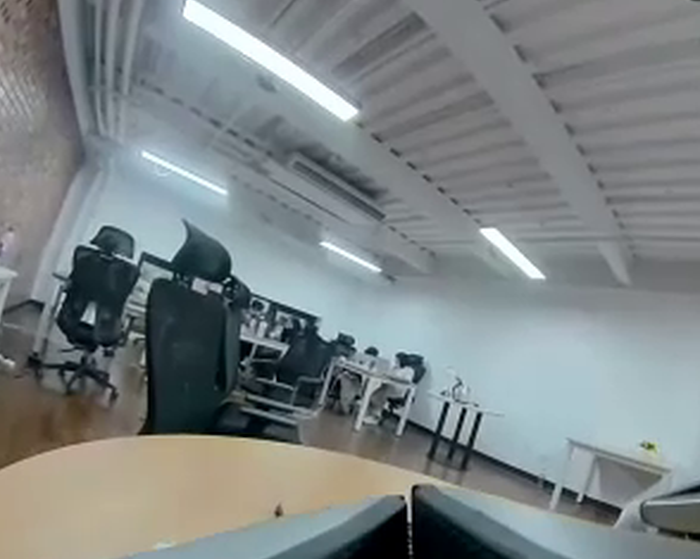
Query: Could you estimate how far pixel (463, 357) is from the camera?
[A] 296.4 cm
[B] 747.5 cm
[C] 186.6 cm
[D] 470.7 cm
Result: D
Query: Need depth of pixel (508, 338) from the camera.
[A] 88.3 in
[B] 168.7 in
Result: B
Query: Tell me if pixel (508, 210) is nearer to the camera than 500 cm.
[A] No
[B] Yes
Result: B
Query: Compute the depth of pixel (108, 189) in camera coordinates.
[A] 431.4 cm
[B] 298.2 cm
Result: A
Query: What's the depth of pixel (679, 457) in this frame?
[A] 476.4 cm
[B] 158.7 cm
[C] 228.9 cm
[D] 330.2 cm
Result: C
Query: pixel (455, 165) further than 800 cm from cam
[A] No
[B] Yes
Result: A
